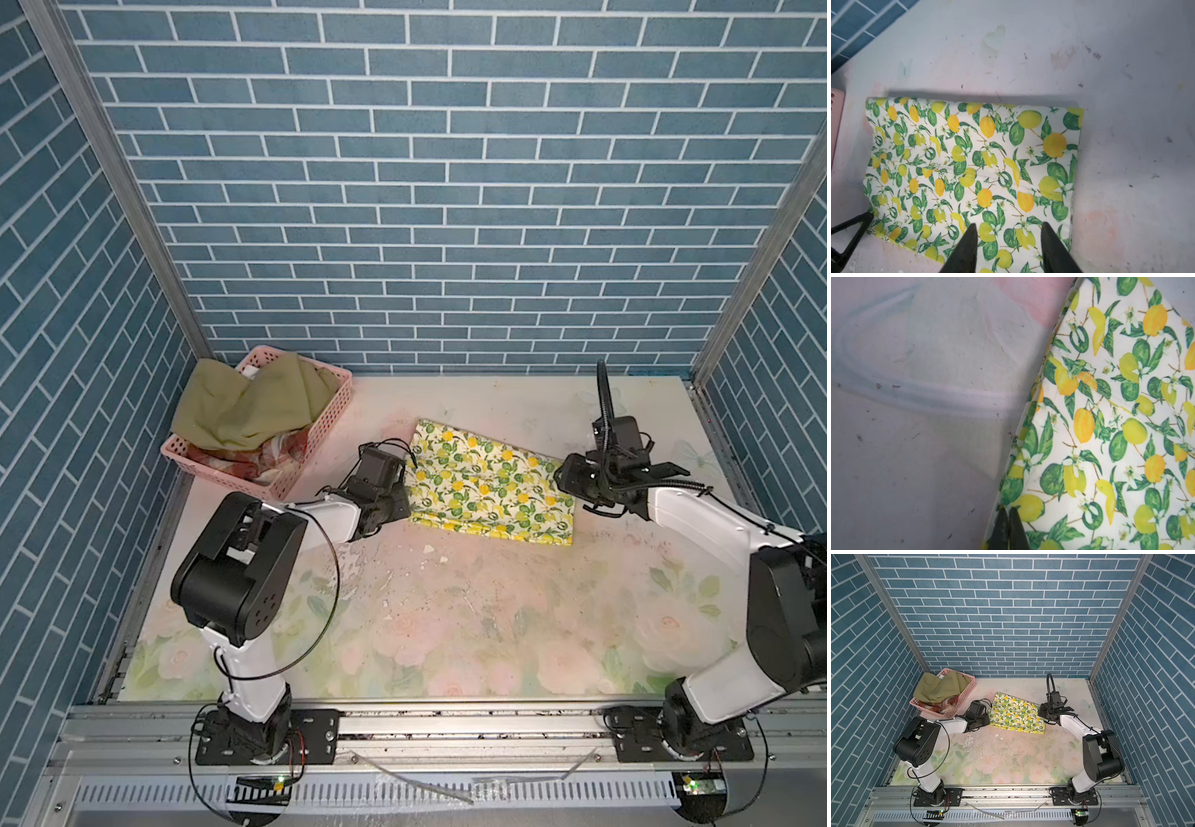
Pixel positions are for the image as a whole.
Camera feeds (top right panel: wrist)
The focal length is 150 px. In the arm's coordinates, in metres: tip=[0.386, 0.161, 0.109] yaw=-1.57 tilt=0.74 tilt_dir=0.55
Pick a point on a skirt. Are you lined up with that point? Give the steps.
Skirt: pixel (974, 165)
Spot straight below the gripper: (1036, 203)
Error right in the image ≈ -0.081 m
Error up in the image ≈ 0.037 m
Image right, in the arm's axes = (cos(yaw), sin(yaw)) = (cos(-1.57), sin(-1.57)) = (0.001, -1.000)
Image up, in the arm's axes = (-sin(yaw), cos(yaw)) = (1.000, 0.001)
Move = error right * image right + error up * image up = -0.081 * (0.001, -1.000) + 0.037 * (1.000, 0.001) = (0.037, 0.081) m
Target = tip + move = (0.386, 0.161) + (0.037, 0.081) = (0.423, 0.242) m
Distance to move = sqrt(0.037^2 + 0.081^2) = 0.089 m
Lined up (within 0.02 m)? 0.089 >= 0.02, so no
